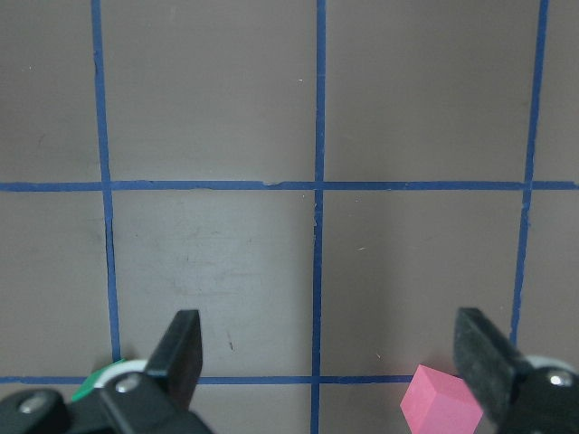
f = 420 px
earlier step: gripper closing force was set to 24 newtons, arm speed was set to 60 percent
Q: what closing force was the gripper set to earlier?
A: 24 newtons
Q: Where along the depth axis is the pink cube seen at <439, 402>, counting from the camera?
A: 0.452 metres
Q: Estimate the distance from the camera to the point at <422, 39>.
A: 0.458 metres
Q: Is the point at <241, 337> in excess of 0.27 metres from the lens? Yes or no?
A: yes
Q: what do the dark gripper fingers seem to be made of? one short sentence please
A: they seem to be made of black plastic or rubber.
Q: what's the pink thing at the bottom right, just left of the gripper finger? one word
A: cube
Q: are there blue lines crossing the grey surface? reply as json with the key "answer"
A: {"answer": "yes"}
